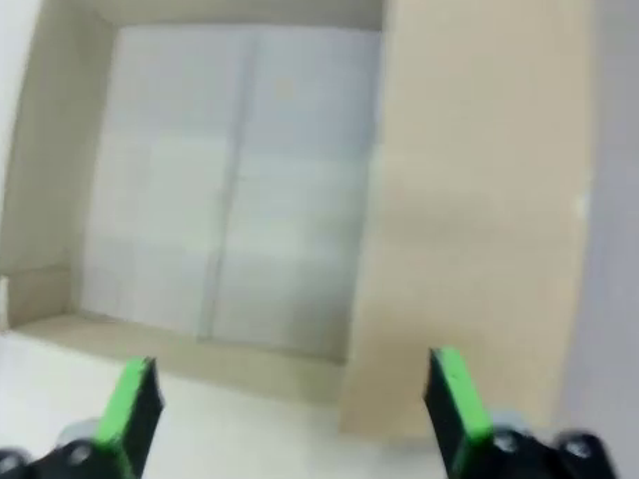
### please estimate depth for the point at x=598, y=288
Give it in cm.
33.9 cm

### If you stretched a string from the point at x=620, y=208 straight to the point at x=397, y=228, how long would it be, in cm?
22.6 cm

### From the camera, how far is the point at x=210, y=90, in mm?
377 mm

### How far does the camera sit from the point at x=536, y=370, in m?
0.237 m

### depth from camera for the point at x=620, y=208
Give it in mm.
335 mm

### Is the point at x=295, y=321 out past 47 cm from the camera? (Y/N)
N

